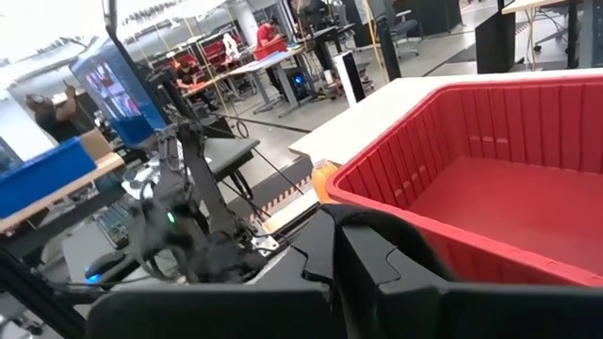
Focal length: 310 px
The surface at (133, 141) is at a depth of 129.9 cm.
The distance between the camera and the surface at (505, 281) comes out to 34.7 cm.
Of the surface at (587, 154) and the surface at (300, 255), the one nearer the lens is the surface at (300, 255).
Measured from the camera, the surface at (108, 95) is 113.8 cm away.
